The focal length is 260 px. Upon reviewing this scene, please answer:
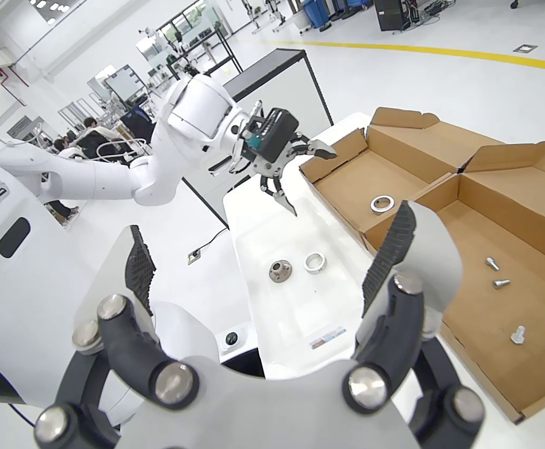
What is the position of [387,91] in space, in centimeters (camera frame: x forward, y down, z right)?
(231.3, -125.6, 107.8)

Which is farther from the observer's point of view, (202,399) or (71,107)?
(71,107)

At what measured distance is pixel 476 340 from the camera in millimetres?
349

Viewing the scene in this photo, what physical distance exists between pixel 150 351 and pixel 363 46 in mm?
4349

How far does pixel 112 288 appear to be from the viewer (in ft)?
0.29

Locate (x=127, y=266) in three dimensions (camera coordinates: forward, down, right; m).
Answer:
(0.096, 0.016, -0.055)

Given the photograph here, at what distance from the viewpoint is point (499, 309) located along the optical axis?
35.6cm

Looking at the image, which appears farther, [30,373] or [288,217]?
[288,217]

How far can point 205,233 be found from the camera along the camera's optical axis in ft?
7.61

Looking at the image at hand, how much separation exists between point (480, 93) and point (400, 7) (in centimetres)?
216.7

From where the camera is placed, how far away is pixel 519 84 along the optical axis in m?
1.55

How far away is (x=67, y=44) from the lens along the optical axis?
169.65 inches

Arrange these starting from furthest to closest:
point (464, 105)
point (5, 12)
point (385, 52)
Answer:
point (5, 12), point (385, 52), point (464, 105)

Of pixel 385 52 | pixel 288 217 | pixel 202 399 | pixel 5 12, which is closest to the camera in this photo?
pixel 202 399

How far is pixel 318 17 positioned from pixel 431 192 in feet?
17.07

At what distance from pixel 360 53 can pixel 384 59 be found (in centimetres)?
61.7

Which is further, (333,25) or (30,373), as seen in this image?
(333,25)

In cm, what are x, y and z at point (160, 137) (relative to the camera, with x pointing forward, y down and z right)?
(46.2, -15.9, -20.9)

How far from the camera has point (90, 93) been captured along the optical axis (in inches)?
188.82

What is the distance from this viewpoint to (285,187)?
2.683 ft

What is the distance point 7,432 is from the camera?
5.832 feet

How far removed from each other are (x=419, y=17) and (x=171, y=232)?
410.3cm

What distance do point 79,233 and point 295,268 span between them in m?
4.45
